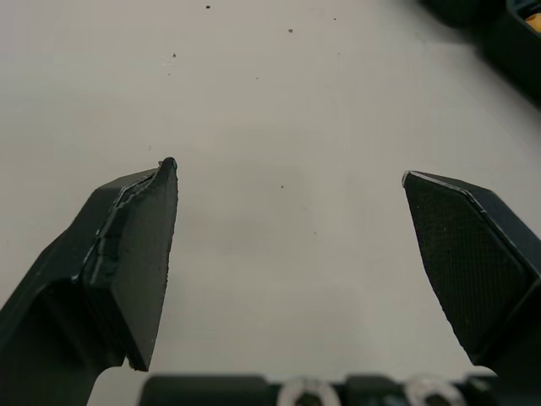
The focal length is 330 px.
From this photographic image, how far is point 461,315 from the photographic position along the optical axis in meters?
0.071

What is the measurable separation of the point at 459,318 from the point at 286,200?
0.310ft

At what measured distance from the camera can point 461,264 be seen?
0.072 meters

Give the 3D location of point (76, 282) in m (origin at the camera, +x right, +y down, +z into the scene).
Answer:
(-0.031, 0.013, 0.053)

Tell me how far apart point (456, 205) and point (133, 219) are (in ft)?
0.226

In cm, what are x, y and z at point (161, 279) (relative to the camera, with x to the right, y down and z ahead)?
(-2.6, 1.8, 7.8)

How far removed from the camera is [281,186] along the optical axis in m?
0.161

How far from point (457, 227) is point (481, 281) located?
0.041ft

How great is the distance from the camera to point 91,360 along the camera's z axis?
61 millimetres

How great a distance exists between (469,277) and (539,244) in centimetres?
1.4

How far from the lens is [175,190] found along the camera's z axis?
0.315 feet

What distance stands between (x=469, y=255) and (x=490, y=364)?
21mm

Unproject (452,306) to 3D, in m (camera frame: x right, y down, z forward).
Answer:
(0.041, 0.024, 0.075)

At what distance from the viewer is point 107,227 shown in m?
0.061

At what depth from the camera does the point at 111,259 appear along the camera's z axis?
0.189ft

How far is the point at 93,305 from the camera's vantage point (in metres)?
0.056

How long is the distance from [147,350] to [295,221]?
9.3 cm

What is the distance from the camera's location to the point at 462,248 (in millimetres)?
71
